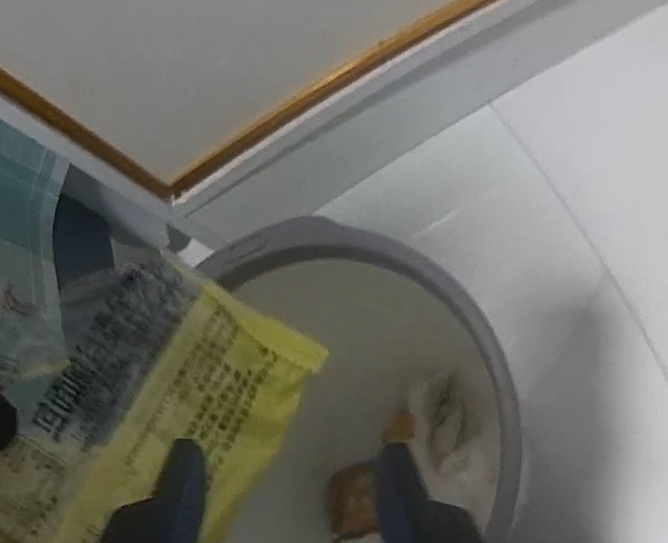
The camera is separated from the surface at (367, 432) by 39.8 centimeters.
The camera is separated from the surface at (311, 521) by 38.5 centimeters.
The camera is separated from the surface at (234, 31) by 35.6 centimeters.
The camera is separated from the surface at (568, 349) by 40.3 centimeters.
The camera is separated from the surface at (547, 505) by 36.9 centimeters.
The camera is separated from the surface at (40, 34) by 29.7 centimeters.
